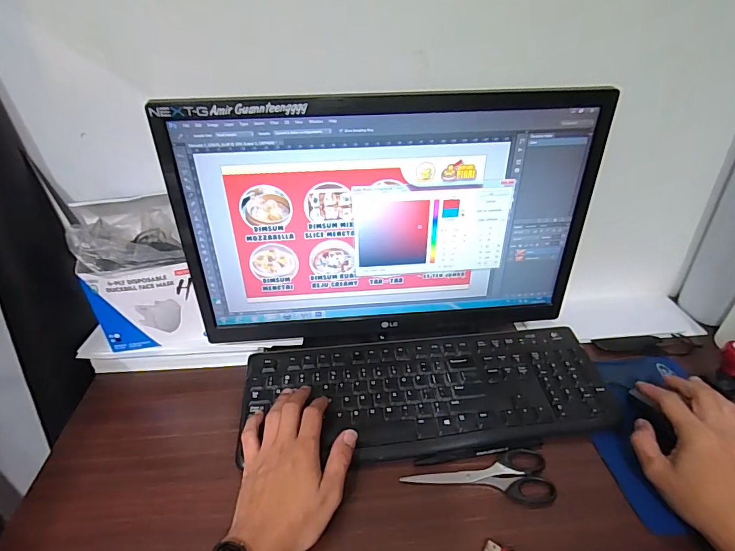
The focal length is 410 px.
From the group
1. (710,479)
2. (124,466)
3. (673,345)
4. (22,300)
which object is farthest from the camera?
(673,345)

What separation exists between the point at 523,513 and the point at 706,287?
1.568 ft

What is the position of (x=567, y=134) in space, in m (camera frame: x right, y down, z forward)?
(0.199, -0.141, 0.409)

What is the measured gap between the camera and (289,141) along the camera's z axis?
0.387 m

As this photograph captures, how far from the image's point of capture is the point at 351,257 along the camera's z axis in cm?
45.9

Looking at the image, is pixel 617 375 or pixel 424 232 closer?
pixel 424 232

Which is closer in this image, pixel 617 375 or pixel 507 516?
pixel 507 516

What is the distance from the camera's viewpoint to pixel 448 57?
1.643 feet

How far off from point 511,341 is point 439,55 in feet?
1.231

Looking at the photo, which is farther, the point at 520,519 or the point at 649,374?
the point at 649,374

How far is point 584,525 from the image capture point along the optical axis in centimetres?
40.0

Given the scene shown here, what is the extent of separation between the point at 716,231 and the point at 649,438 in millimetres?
356

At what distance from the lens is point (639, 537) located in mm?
387

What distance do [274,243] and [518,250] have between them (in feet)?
0.907

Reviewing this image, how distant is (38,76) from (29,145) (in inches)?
3.12

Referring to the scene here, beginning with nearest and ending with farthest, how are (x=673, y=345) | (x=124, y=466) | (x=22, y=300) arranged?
(x=124, y=466) < (x=22, y=300) < (x=673, y=345)

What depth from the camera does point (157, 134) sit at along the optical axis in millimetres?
372

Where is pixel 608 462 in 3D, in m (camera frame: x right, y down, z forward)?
(0.263, 0.204, 0.448)

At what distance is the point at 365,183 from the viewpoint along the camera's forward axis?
1.366 ft

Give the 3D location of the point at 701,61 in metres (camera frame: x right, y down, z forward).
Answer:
(0.447, -0.286, 0.549)

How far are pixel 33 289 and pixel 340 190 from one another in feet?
1.391

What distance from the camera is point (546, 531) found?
1.303 feet

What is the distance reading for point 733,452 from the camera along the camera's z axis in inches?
15.03
